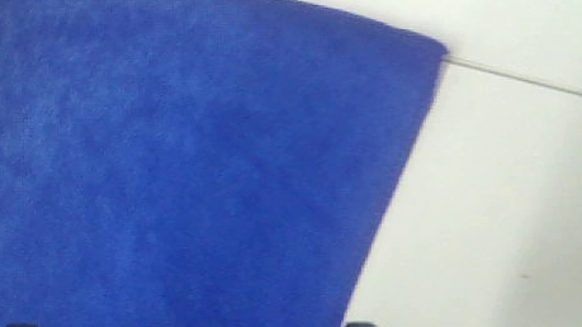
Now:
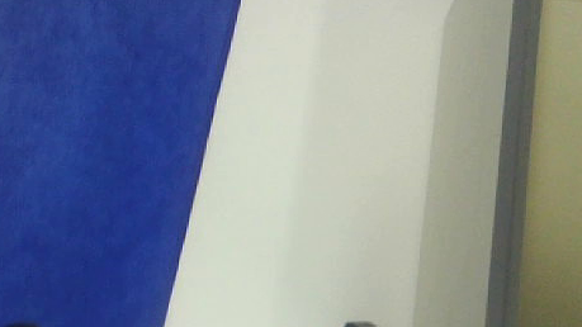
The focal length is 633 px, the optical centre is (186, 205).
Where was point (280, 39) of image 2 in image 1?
out of view
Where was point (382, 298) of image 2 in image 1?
out of view
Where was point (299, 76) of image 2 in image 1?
out of view
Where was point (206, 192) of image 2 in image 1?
out of view
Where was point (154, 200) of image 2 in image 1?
out of view
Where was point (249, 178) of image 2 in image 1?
out of view
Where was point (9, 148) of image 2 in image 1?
out of view
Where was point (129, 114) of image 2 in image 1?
out of view
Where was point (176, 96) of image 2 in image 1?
out of view
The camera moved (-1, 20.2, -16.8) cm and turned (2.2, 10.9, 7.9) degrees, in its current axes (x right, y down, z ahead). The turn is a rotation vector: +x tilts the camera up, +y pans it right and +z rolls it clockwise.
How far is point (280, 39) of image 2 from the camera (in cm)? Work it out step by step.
Same point in image 1: out of view, so can't triangulate
Estimated depth ≈ 46.7 cm
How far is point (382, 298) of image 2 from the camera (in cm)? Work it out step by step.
Same point in image 1: out of view, so can't triangulate
Estimated depth ≈ 43.0 cm
